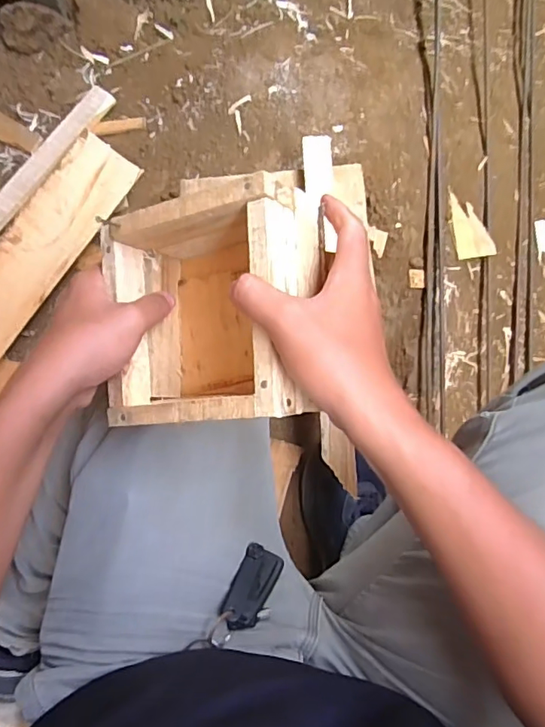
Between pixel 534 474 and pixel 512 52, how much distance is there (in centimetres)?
87.1

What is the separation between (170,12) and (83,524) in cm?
78.2

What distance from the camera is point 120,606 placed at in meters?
0.407

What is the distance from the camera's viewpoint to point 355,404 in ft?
0.980

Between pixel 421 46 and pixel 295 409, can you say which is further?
pixel 421 46

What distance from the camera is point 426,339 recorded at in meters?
0.764

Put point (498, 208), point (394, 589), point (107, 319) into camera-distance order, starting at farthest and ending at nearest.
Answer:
point (498, 208) → point (394, 589) → point (107, 319)

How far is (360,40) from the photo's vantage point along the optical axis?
83.7 centimetres

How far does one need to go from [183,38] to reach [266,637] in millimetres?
835

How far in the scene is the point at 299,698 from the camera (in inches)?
11.28

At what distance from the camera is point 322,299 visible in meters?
0.314

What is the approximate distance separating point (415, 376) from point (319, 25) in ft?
1.838

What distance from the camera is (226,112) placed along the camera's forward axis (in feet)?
2.504

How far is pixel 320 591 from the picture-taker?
1.557 feet

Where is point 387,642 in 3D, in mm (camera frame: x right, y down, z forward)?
(91, 222, 407)

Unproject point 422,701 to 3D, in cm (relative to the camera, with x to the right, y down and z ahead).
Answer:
(11.2, 25.1, 37.8)

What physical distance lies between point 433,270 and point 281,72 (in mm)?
358

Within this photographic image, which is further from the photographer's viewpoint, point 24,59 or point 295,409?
point 24,59

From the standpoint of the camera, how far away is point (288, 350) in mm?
305

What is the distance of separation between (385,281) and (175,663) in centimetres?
56.1

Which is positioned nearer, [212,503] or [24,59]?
[212,503]

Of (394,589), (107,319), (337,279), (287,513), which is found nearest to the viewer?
(337,279)

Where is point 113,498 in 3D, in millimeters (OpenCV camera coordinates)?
(-129, 110, 426)
